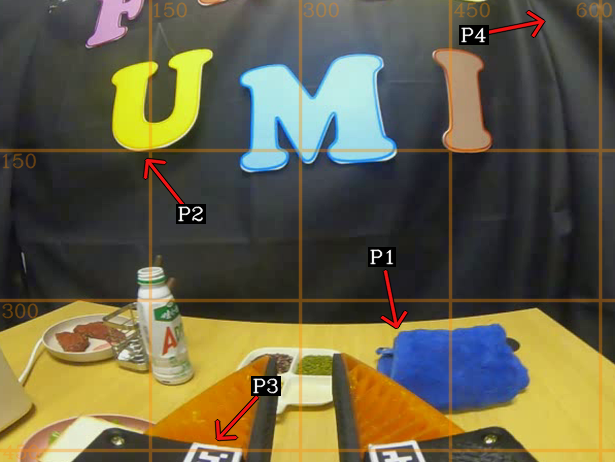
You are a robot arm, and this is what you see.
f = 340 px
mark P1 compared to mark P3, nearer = mark P3
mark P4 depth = 62 cm
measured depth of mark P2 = 82 cm
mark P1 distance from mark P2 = 76 cm
